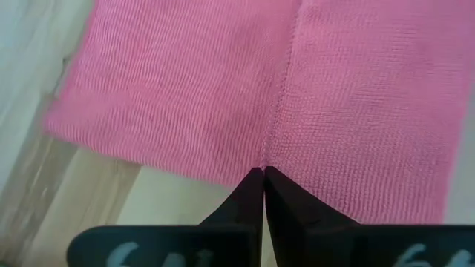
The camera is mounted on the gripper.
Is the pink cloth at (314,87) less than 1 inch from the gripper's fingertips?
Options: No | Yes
No
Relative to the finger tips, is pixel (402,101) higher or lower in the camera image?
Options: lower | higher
higher
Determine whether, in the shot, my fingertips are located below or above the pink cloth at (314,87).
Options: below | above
below
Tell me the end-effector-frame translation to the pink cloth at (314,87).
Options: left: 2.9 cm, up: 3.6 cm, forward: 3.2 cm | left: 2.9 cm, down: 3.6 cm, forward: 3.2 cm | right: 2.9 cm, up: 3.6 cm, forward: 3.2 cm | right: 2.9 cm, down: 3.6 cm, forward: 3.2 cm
right: 2.9 cm, up: 3.6 cm, forward: 3.2 cm
